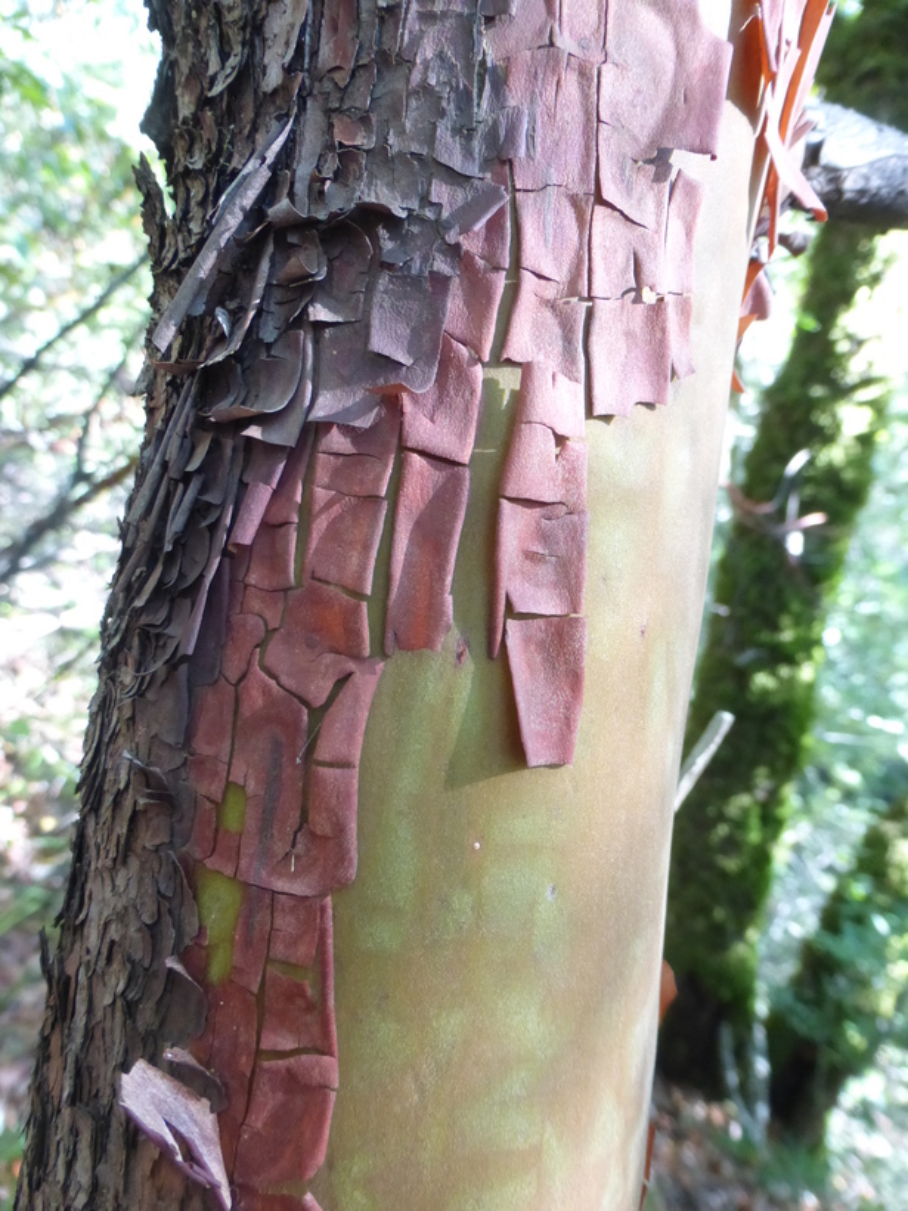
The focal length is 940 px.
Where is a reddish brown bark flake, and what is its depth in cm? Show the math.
Location: (424, 551)
Edge pixels: (414, 650), (434, 458)
Size in the image = sqrt((434 - 414)**2 + (650 - 458)**2) = 193 px
Actual size ~ 6.3 cm
Depth = focal length * actual size / size in the image = 940 * 6.3 / 193 = 30.7 cm
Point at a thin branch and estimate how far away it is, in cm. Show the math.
Location: (703, 753)
Edge pixels: (675, 810), (728, 711)
Size in the image = sqrt((728 - 675)**2 + (810 - 711)**2) = 112 px
Actual size ~ 6.7 cm
Depth = focal length * actual size / size in the image = 940 * 6.7 / 112 = 56.2 cm
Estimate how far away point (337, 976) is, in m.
0.309
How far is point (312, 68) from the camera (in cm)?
32.1
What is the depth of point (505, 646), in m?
0.307
